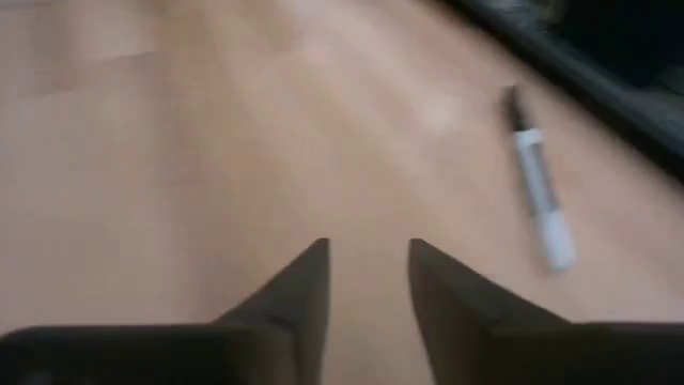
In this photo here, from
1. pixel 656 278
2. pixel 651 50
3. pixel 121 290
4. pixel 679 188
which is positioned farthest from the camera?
pixel 651 50

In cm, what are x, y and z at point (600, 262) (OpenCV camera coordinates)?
(13.2, 3.4, 17.4)

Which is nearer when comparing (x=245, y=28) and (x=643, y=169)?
(x=643, y=169)

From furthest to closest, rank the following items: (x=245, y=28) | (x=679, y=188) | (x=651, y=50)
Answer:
(x=651, y=50) → (x=245, y=28) → (x=679, y=188)

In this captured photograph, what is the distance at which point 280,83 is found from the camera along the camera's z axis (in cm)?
22.8

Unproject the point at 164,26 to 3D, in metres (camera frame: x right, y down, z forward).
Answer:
(-0.129, -0.124, 0.253)

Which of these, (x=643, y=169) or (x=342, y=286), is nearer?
(x=342, y=286)

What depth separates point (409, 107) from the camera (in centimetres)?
22.9

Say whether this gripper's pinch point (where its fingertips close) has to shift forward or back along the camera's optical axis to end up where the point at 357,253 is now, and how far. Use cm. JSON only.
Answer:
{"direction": "forward", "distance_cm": 5.3}

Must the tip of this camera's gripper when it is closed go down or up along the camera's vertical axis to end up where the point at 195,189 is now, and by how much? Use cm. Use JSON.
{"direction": "up", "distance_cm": 2.1}

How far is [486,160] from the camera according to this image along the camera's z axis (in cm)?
20.8

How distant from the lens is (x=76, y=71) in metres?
0.215

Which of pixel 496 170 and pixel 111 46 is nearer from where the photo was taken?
pixel 496 170

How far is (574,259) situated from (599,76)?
0.157m

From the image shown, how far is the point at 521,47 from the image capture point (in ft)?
0.916

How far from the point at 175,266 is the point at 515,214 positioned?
17.1 cm

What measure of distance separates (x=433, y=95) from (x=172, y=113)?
0.168m

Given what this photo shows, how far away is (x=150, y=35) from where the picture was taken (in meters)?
0.244

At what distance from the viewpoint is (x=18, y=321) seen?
130 millimetres

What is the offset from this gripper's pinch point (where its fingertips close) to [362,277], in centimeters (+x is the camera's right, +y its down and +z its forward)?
(0.0, 1.8, 4.6)

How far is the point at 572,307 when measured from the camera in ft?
0.518

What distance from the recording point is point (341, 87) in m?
0.234

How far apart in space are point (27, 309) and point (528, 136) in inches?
10.76

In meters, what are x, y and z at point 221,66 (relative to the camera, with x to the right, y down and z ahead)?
(-0.079, -0.086, 0.233)

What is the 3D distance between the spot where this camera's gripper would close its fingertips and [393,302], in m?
0.051

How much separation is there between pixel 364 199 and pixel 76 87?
18.5 cm

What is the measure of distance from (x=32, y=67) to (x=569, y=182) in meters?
0.333
